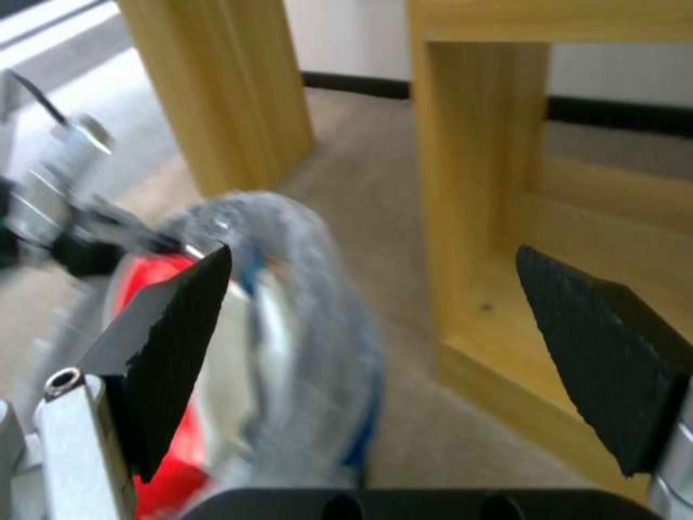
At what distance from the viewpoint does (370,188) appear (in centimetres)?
96.1

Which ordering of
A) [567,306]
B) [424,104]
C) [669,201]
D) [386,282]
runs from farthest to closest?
[386,282]
[669,201]
[424,104]
[567,306]

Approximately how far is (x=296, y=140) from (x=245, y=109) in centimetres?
20.6

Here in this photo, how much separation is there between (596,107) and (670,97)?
129mm

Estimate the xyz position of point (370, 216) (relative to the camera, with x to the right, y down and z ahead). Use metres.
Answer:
(0.057, -0.081, 0.893)

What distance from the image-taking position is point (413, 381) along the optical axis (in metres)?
0.587

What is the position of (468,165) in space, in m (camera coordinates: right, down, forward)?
(0.155, -0.090, 0.450)

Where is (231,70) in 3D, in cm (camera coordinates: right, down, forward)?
(-31.0, -37.5, 92.5)

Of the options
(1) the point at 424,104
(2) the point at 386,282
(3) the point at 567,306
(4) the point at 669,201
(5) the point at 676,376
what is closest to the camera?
(5) the point at 676,376

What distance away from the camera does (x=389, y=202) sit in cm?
90.7

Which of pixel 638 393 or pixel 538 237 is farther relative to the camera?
pixel 538 237

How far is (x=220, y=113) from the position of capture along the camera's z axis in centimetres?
92.7

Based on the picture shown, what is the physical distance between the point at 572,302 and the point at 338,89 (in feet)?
4.599

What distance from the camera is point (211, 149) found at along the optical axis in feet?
3.054

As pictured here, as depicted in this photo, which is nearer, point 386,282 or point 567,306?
point 567,306

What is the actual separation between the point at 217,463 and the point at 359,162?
35.22 inches

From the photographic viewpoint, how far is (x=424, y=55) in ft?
1.064

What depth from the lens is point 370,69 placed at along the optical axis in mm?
1238

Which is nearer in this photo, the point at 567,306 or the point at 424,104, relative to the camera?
the point at 567,306

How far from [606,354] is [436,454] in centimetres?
47.3

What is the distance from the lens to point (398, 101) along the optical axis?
1.226m

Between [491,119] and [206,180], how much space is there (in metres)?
0.745

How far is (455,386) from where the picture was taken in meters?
0.553
